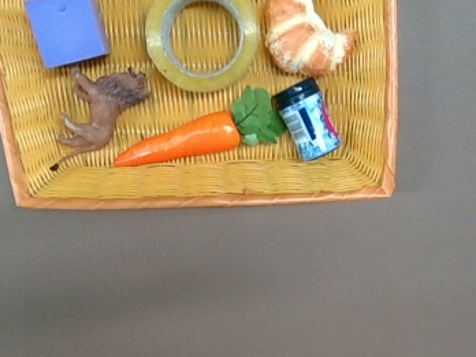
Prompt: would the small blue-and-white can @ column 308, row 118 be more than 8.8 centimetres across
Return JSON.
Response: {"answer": false}

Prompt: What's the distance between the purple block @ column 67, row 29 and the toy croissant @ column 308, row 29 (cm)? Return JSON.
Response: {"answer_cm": 23.3}

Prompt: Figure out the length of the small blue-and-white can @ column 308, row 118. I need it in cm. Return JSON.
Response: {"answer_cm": 7.8}

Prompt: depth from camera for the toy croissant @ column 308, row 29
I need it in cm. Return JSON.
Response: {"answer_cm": 52.6}

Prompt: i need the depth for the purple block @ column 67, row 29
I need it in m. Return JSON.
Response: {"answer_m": 0.500}

